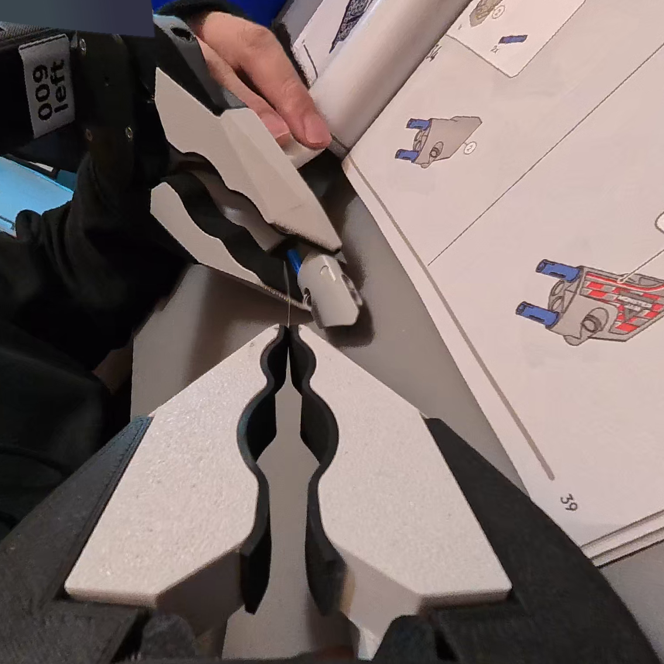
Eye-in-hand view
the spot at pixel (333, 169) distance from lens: 245 mm
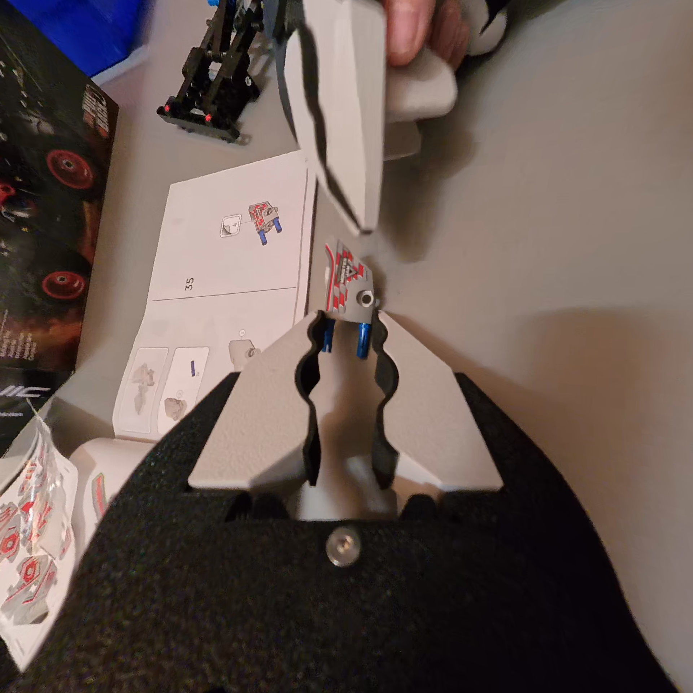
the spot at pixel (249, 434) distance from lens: 74 mm
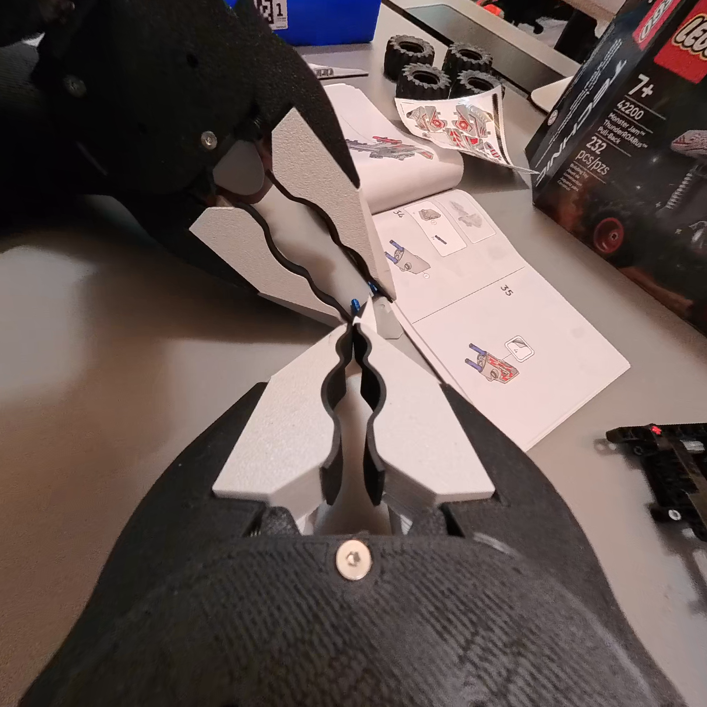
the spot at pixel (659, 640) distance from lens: 137 mm
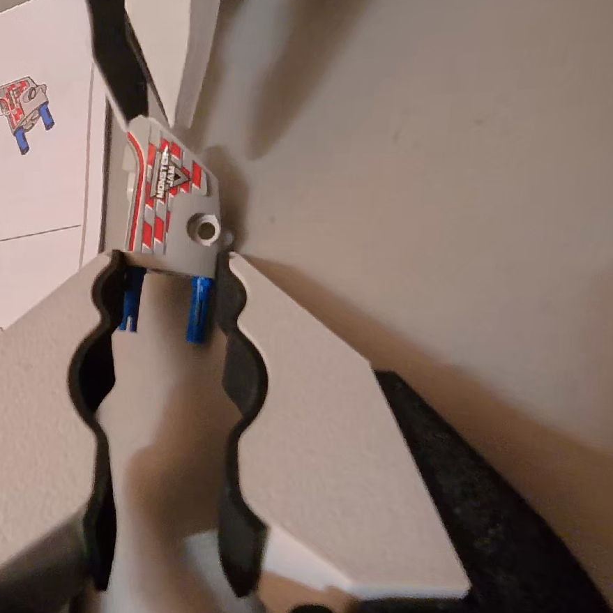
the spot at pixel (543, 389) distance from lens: 133 mm
